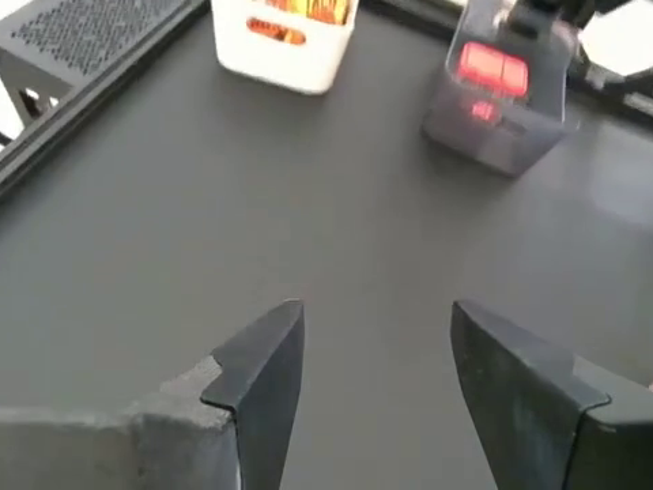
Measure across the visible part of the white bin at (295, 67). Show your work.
Actual span ~ 12.8 cm
Opposite edges: (216, 46), (346, 46)
Apparent span = 346 - 216 = 130 px
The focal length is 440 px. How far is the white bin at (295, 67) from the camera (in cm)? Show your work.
Distance = focal length * actual span / apparent span = 440 * 12.8 / 130 = 43.3 cm
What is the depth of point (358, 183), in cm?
41.9
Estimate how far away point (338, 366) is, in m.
0.319
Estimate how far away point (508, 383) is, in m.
0.078
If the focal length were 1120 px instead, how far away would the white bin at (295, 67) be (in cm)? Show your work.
Distance = focal length * actual span / apparent span = 1120 * 12.8 / 130 = 110.3 cm
